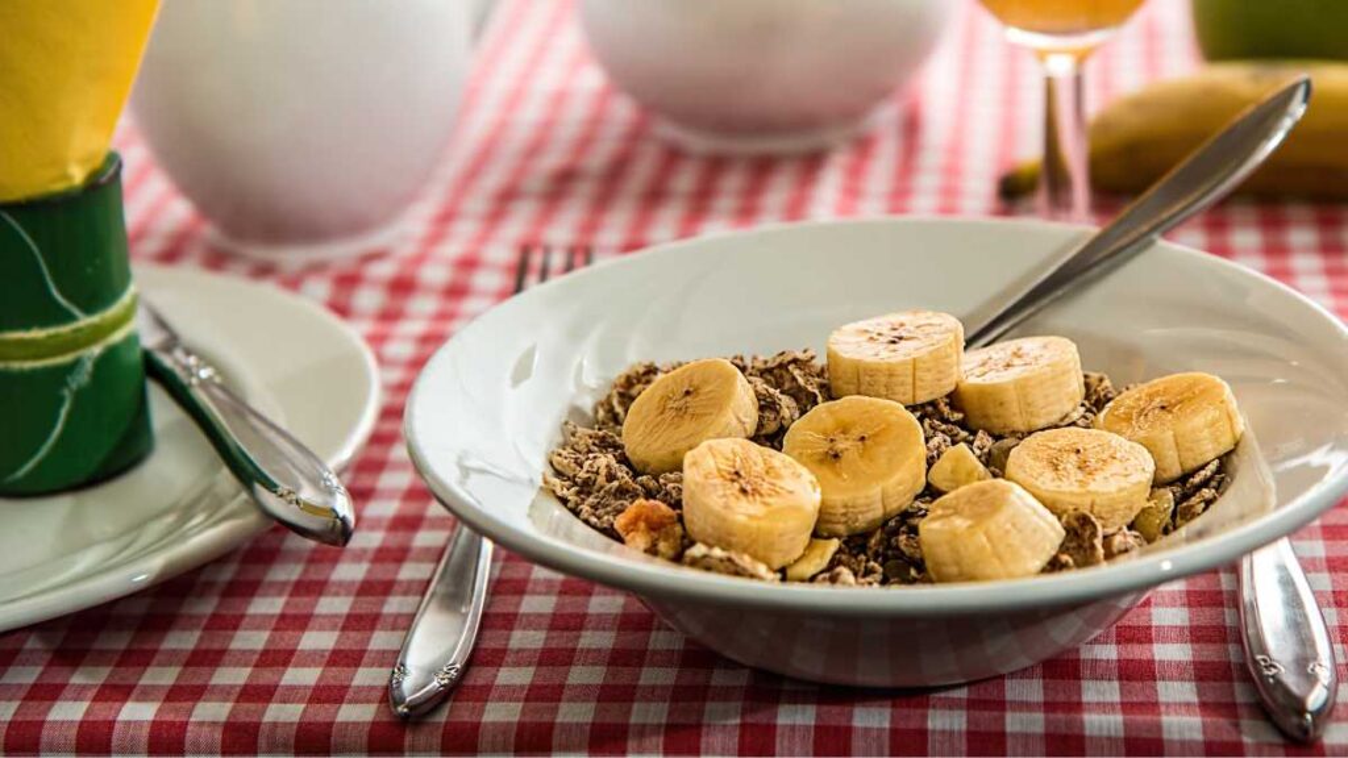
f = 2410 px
The knife handle at (258, 450) has a width of 1.7 cm.
In camera coordinates, the silver fork has a depth of 60.8 cm.
The depth of the spoon handle at (1157, 208) is 66.4 cm.
The physical width of the sliced banana at (860, 461) comes out to 3.0 cm.
